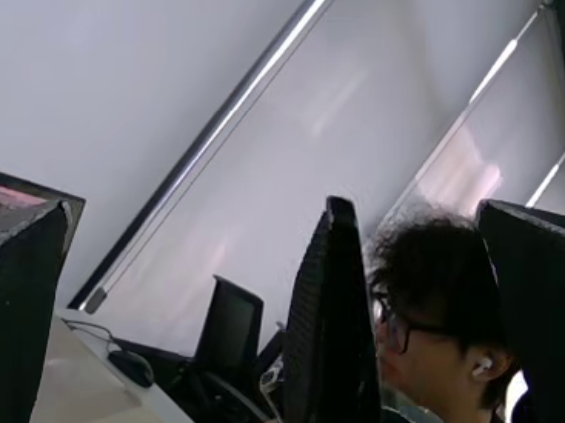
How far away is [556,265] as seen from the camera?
0.272 feet

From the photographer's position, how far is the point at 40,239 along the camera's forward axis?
0.276 ft

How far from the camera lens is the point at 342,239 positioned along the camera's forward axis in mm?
109

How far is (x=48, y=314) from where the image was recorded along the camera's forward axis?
90 mm

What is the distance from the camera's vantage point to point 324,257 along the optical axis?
0.110 m

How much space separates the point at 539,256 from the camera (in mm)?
87
